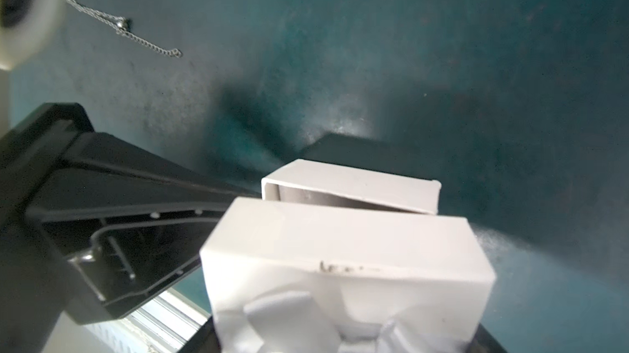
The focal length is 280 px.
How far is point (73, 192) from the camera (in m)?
0.097
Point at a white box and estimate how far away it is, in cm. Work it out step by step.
Pixel: (395, 195)
Endpoints: (263, 177), (438, 194)
Size in pixels = √((438 - 263)² + (194 - 177)²) = 176 px
Physical size ≈ 7.3 cm
Distance from the camera = focal length × physical size / size in pixels = 280 × 7.3 / 176 = 11.6 cm
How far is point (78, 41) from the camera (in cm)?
19.4
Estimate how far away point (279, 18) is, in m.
0.133
